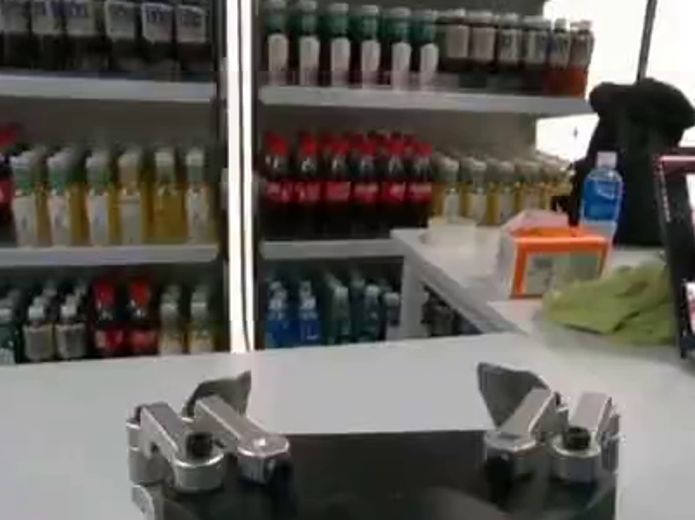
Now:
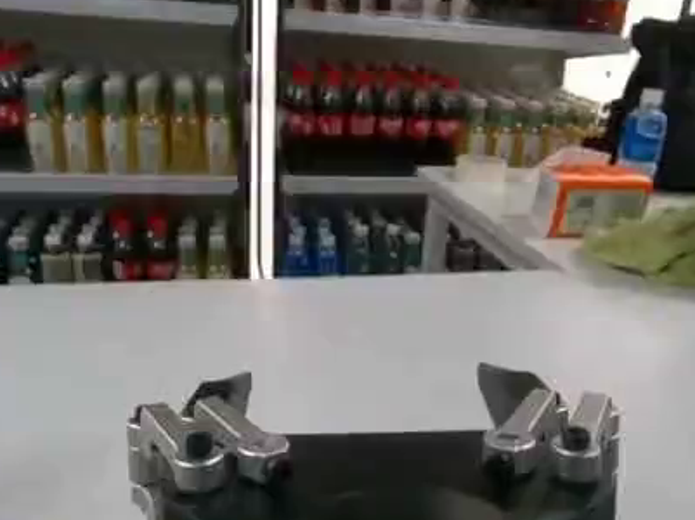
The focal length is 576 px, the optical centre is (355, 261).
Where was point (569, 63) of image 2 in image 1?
[539, 123]
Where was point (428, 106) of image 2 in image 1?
[402, 170]
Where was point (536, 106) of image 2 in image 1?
[506, 167]
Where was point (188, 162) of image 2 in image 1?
[168, 232]
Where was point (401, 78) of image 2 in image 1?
[375, 145]
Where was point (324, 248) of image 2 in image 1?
[306, 311]
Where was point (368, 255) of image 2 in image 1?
[349, 317]
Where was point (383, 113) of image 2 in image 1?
[359, 178]
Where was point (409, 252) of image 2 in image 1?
[389, 313]
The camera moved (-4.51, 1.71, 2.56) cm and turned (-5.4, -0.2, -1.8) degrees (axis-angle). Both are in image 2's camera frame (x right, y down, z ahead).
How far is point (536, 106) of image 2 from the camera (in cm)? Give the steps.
Match in image 1: (506, 167)
Lens distortion: small
Without the rotation = (506, 167) rotated by (5.4, 0.2, 1.8) degrees = (515, 115)
Parallax in x = 515 - 536 = -21 px
Pixels from centre = 515 - 355 = 160 px
Depth = (focal length × move right - pixels from centre × move ahead) / parallax = (576 × (-4.51) - 160 × 2.56) / (-21) = (-2597.76 - 409.6) / (-21) = -3007.36 / (-21) = 143.2 cm
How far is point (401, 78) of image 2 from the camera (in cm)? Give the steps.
Match in image 1: (375, 145)
Lens distortion: small
Without the rotation = (375, 145) rotated by (5.4, 0.2, 1.8) degrees = (382, 88)
Parallax in x = 382 - 401 = -19 px
Pixels from centre = 382 - 355 = 27 px
Depth = (focal length × move right - pixels from centre × move ahead) / parallax = (576 × (-4.51) - 27 × 2.56) / (-19) = (-2597.76 - 69.12) / (-19) = -2666.88 / (-19) = 140.4 cm
